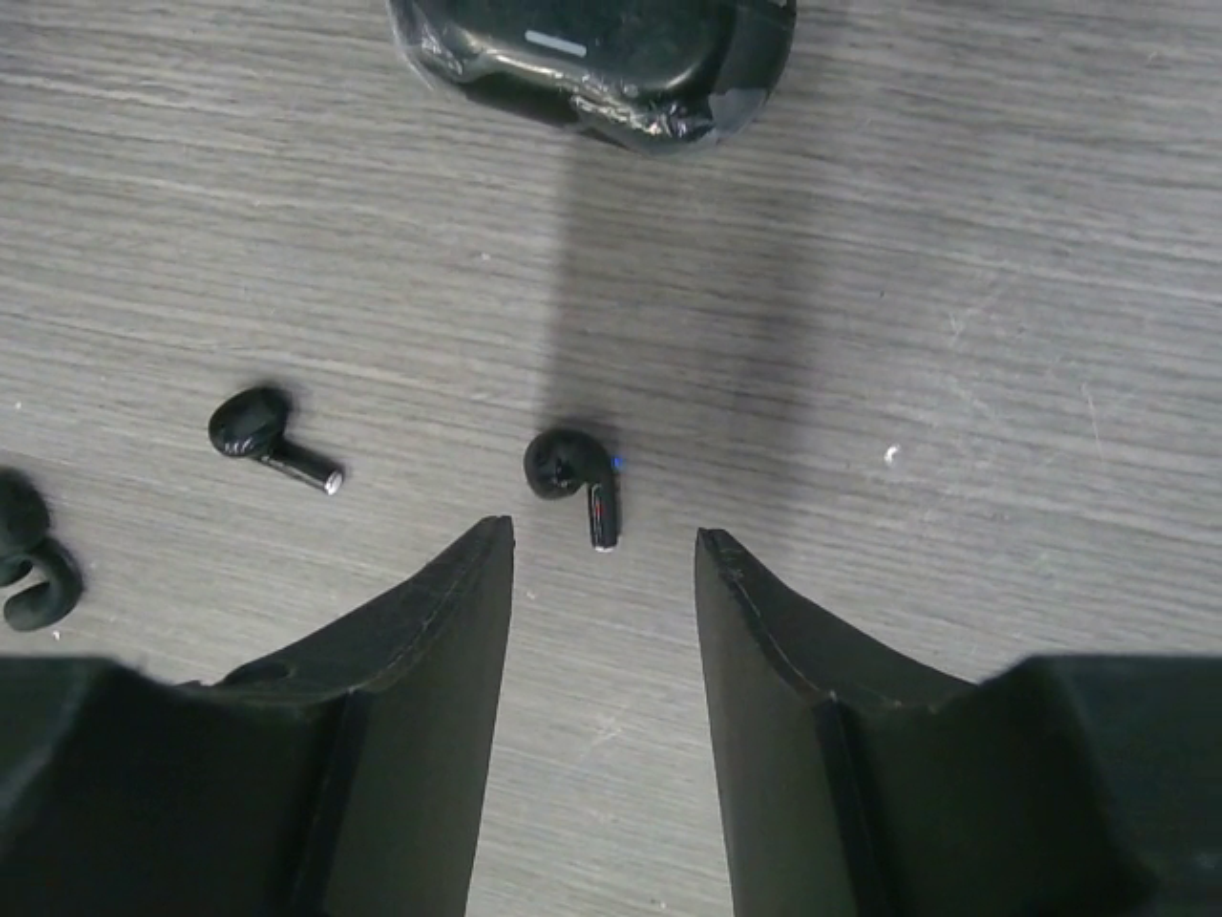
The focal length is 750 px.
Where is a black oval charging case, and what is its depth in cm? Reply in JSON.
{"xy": [642, 75], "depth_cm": 11.5}
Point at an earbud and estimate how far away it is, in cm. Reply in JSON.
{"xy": [566, 459], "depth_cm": 16.1}
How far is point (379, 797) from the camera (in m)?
0.066
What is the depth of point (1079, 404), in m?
0.143
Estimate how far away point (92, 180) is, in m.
0.166
